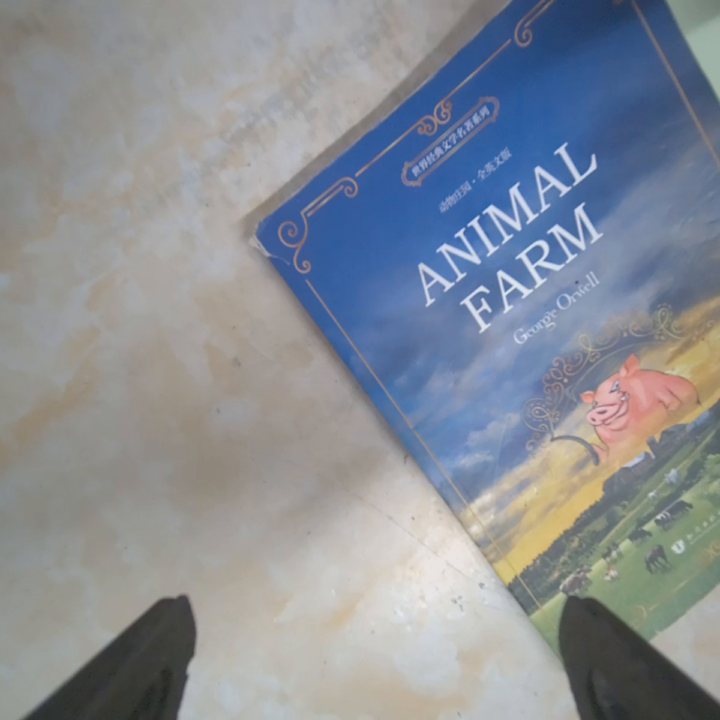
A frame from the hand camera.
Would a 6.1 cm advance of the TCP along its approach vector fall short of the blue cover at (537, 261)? yes
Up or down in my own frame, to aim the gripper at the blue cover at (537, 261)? Move the gripper up.
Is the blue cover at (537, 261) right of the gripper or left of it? It's right for the blue cover at (537, 261).
